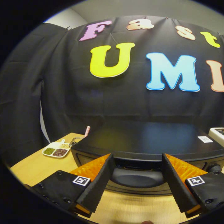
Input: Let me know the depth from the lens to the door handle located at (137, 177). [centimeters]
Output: Approximately 10.7 cm.
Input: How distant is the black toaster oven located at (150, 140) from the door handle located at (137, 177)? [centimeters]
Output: That's roughly 10.1 cm.
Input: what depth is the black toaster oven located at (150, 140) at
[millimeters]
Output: It's about 188 mm away.
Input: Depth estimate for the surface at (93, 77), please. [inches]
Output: Approximately 23.4 in.
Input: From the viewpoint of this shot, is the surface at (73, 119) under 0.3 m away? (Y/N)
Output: N
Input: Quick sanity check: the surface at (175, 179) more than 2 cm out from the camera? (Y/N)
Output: Y
